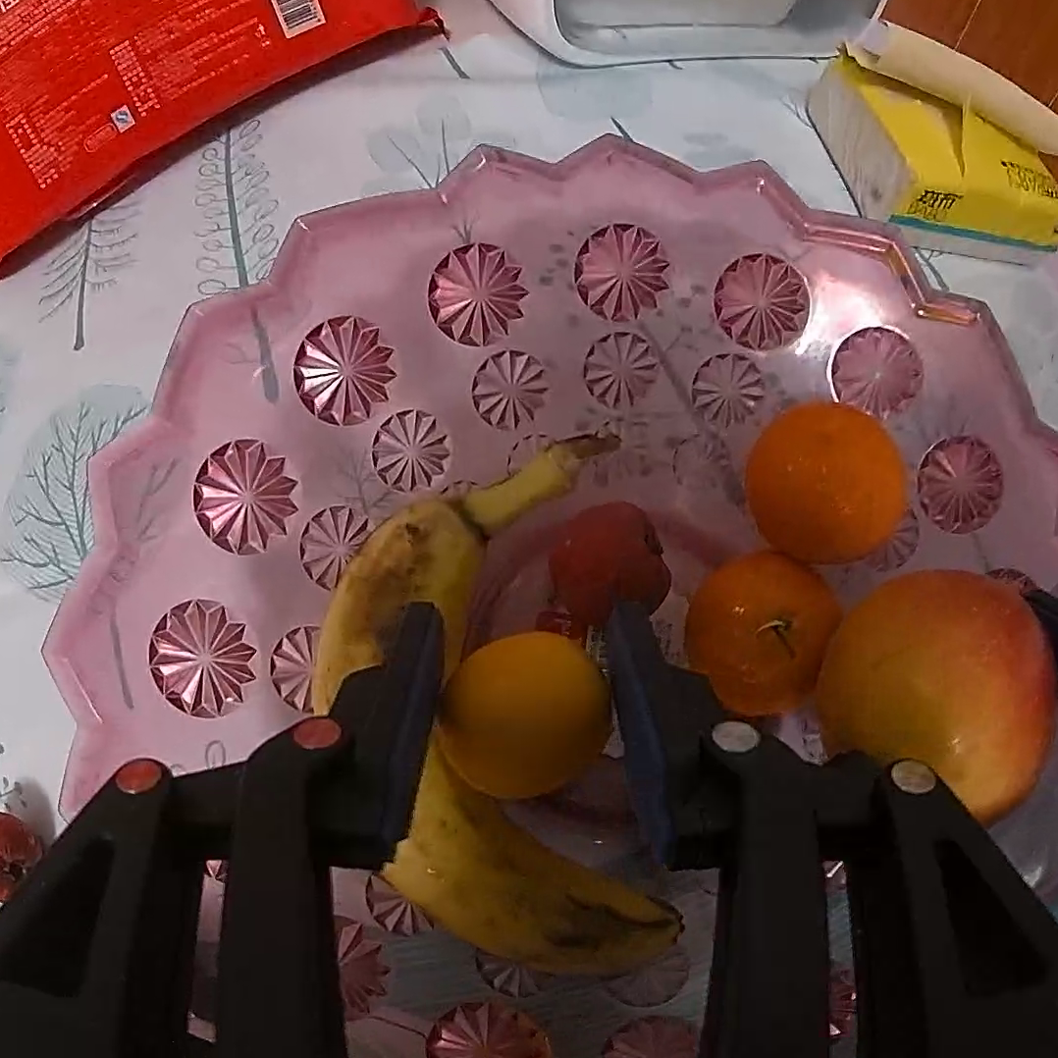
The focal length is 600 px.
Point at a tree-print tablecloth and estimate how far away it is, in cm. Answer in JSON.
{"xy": [30, 434], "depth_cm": 19.8}
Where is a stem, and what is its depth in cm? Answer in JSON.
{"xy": [775, 627], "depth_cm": 13.5}
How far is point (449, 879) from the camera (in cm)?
11.0
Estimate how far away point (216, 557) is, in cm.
13.7
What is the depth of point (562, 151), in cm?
24.9
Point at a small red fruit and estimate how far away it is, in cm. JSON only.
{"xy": [609, 561], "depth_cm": 15.1}
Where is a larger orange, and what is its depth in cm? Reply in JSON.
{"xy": [825, 483], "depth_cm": 13.7}
